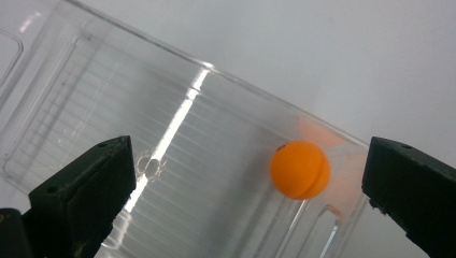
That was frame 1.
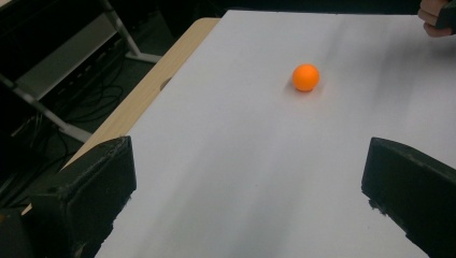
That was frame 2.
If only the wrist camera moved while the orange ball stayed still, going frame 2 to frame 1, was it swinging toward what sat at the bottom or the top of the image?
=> The top
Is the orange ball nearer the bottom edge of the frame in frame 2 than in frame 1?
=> No
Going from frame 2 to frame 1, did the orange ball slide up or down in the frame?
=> Down
